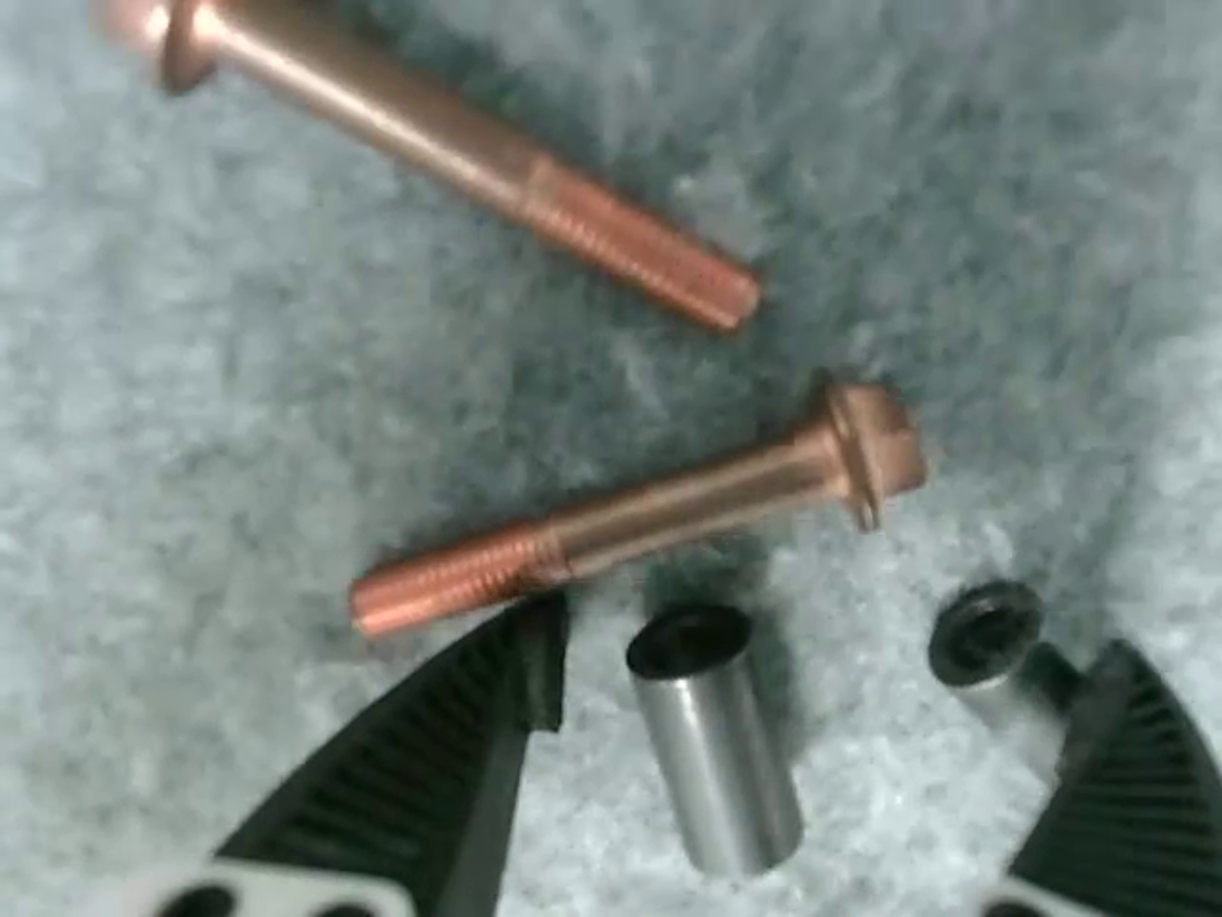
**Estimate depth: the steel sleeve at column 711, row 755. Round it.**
roughly 11 cm

